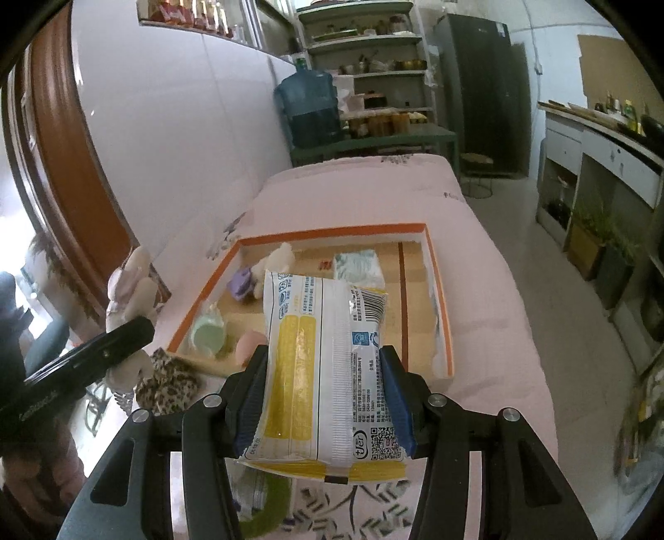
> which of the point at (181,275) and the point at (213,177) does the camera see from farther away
The point at (213,177)
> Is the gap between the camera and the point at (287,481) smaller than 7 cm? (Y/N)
N
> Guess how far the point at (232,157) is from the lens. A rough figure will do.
Approx. 62 cm
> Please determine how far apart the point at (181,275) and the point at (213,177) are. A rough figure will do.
Approx. 27 cm
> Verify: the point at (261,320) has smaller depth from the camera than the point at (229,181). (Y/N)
Y
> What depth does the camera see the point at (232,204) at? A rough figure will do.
Approx. 63 cm
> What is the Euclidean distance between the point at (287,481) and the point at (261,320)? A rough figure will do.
Approx. 19 cm
